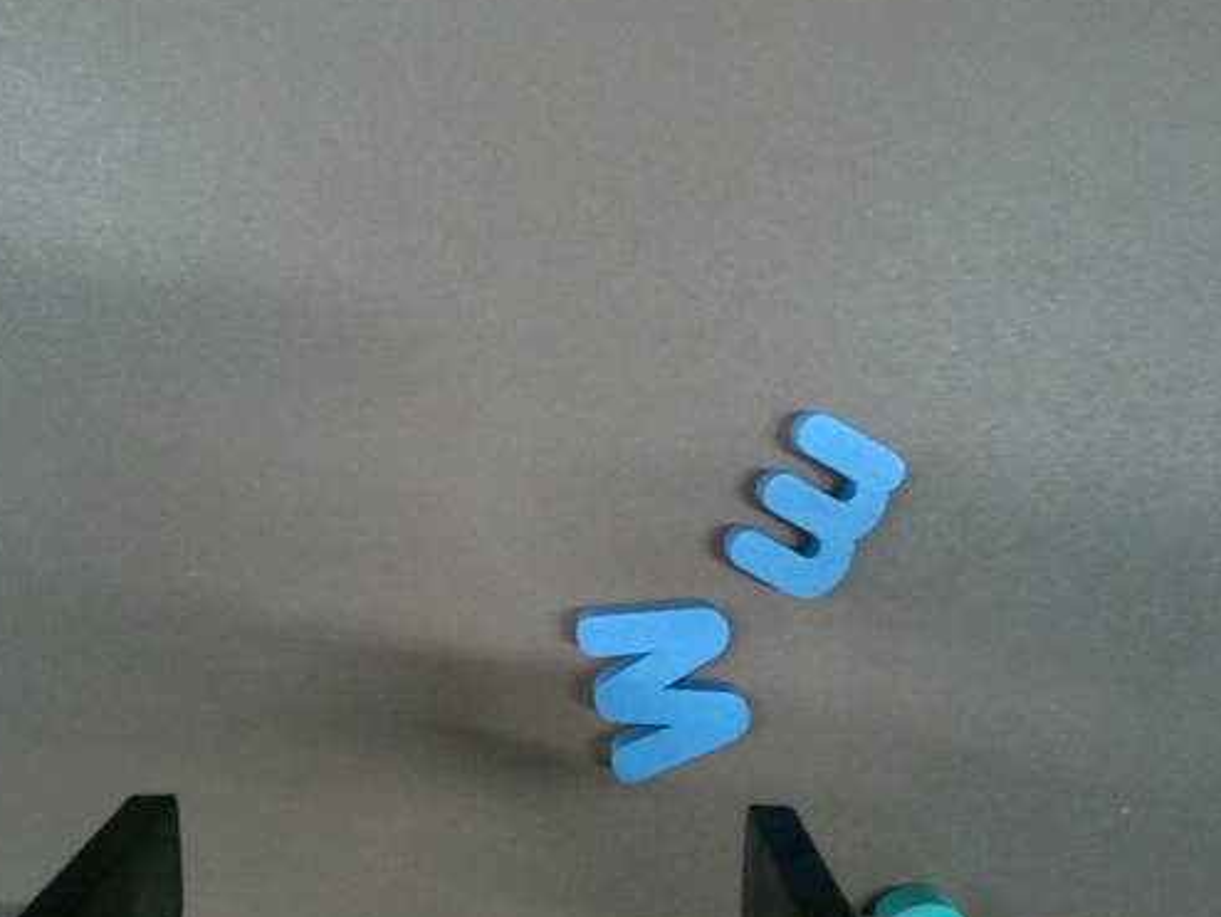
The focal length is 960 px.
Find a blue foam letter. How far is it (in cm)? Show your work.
Position in the image: (683, 718)
Opposite edges: (645, 607), (688, 759)
Size in the image = √((688 − 645)² + (759 − 607)²) = 158 px
True size ≈ 3.5 cm
Distance = focal length × true size / size in the image = 960 × 3.5 / 158 = 21.3 cm
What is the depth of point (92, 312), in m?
0.203
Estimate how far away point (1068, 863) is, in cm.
21.5
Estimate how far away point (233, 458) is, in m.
0.207
